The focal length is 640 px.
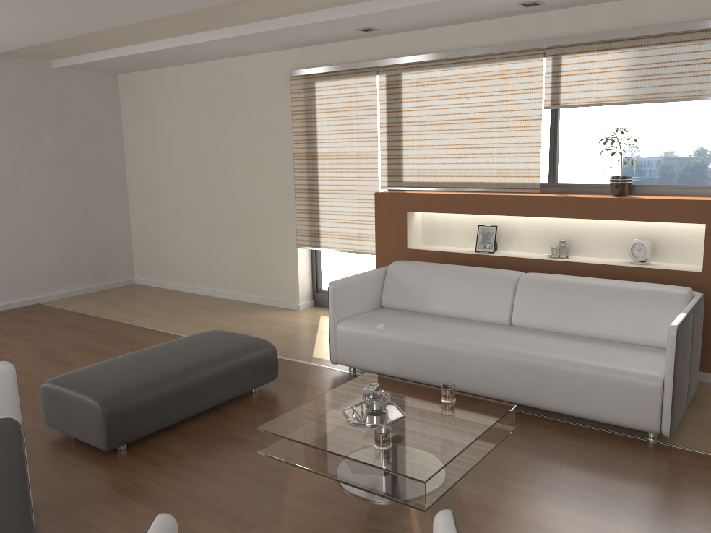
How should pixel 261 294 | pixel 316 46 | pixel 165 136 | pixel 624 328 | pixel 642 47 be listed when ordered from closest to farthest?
pixel 624 328 → pixel 642 47 → pixel 316 46 → pixel 261 294 → pixel 165 136

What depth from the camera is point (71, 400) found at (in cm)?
342

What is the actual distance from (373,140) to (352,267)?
1.32 metres

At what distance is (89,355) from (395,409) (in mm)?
3041

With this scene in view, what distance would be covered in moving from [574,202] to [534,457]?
205cm

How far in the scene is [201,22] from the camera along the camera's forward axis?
509 cm

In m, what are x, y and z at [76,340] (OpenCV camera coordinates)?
(-2.41, 0.64, 5.54)

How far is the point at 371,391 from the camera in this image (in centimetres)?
332

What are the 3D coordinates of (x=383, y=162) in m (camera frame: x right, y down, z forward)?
(0.24, -0.90, 5.56)

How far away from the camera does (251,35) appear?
5.25 meters

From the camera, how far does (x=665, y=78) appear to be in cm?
418

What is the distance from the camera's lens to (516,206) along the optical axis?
4828 millimetres

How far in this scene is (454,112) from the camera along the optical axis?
5092 millimetres

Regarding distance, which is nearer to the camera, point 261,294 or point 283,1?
point 283,1

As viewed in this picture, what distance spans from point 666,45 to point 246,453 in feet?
11.9

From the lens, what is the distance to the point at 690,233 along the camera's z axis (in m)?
4.39

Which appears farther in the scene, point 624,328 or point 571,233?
point 571,233

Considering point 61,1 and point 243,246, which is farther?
point 243,246

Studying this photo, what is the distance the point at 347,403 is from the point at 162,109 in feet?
16.8

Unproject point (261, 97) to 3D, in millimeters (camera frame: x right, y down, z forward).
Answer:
(-918, -1656, 6296)

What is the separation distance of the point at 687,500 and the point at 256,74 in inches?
202

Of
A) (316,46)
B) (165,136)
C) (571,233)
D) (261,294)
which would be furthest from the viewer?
(165,136)

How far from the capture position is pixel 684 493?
2.88m
